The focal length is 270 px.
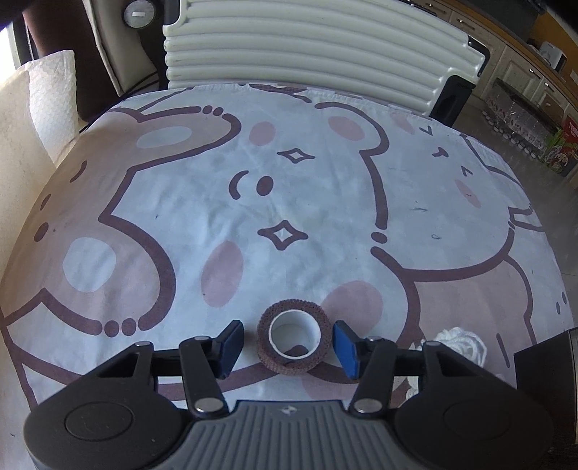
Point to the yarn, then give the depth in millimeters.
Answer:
(458, 341), 138 millimeters

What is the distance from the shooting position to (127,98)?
31.7 centimetres

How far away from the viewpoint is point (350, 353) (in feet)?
0.36

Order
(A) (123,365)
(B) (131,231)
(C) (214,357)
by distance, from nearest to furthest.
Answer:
(A) (123,365) → (C) (214,357) → (B) (131,231)

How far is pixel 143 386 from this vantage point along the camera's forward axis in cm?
6.2

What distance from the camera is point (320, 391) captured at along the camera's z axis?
15.7 cm

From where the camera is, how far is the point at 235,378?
15.5 centimetres

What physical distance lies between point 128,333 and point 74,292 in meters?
0.07

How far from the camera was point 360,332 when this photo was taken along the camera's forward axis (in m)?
0.18

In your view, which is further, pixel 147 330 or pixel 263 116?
pixel 263 116

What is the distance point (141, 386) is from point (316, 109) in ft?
1.15

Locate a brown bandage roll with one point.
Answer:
(293, 336)

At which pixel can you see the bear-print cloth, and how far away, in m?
(253, 203), 0.224 m

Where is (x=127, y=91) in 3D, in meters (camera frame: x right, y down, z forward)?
(-0.264, -0.280, 0.314)

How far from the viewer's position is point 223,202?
8.70 inches

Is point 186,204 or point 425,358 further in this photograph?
point 186,204

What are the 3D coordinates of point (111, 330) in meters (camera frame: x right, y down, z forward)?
(-0.126, 0.048, 0.157)

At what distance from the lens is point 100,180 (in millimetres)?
224

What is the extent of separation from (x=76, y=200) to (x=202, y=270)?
177mm

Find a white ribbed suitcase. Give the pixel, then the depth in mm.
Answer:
(318, 46), 277 mm

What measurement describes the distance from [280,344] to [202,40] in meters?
0.38
